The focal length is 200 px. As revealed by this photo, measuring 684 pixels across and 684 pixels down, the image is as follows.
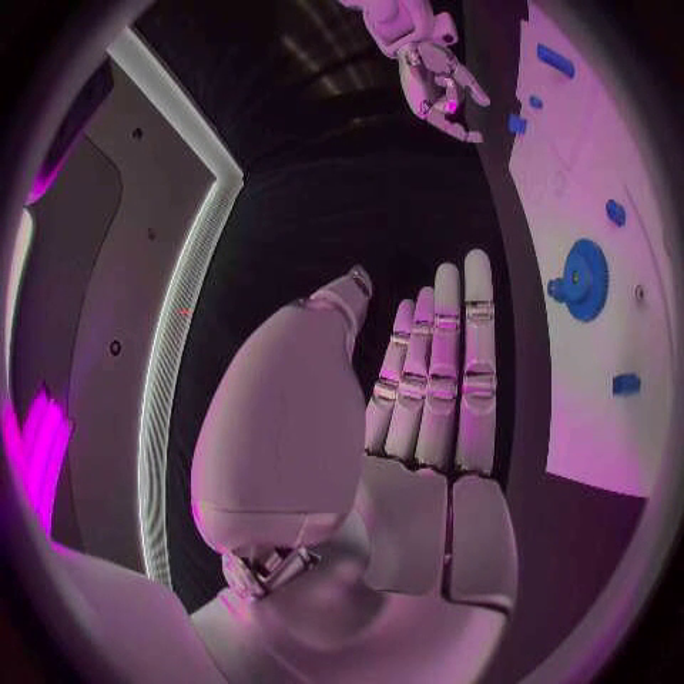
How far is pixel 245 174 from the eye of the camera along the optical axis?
4.369 ft

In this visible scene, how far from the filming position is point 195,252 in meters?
1.118
